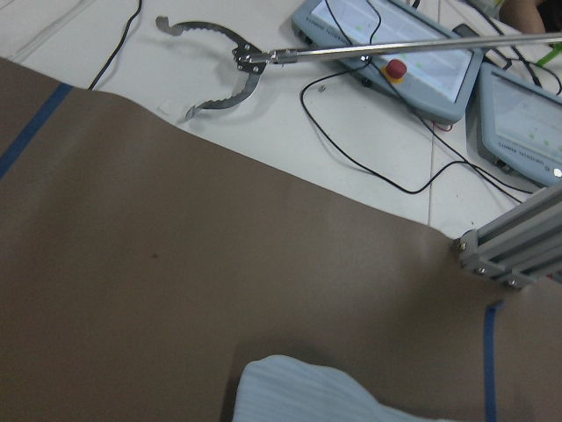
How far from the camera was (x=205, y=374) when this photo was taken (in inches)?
10.58

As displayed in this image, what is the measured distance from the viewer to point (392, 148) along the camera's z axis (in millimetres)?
540

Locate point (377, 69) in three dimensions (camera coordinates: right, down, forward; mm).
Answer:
(130, -194, 554)

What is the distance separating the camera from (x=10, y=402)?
0.226 metres

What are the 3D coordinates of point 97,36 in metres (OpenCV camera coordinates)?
(-0.212, -0.204, 0.470)

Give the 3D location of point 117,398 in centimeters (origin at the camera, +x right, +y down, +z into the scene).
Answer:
(-9.8, 11.1, 24.5)

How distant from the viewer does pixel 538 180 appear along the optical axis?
21.69 inches

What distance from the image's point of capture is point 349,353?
31.0cm

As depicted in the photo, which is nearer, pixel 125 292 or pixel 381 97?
pixel 125 292

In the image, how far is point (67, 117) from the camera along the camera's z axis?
0.332 meters

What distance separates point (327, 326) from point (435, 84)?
16.54 inches

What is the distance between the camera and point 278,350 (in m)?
0.294

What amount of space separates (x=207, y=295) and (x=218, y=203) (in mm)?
80

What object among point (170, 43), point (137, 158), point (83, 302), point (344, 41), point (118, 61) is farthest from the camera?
point (344, 41)

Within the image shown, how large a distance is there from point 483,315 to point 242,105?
0.345m

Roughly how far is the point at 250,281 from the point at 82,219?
0.130m

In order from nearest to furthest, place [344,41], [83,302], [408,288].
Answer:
[83,302] → [408,288] → [344,41]

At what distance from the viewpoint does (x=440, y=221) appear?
0.497 meters

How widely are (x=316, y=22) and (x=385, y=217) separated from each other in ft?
1.066

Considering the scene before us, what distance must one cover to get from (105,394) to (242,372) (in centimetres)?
8.5

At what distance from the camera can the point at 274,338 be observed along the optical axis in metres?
0.297

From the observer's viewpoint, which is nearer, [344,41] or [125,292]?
[125,292]

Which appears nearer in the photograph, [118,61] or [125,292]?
[125,292]
